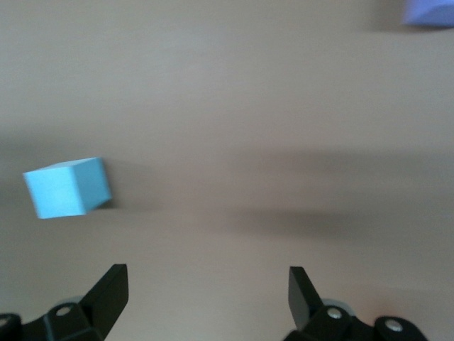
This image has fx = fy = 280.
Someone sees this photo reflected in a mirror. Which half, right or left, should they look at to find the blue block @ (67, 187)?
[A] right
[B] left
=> [A] right
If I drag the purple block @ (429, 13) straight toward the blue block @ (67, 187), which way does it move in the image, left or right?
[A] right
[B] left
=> [B] left
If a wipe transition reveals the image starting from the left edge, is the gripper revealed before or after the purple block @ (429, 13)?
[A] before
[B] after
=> [A] before
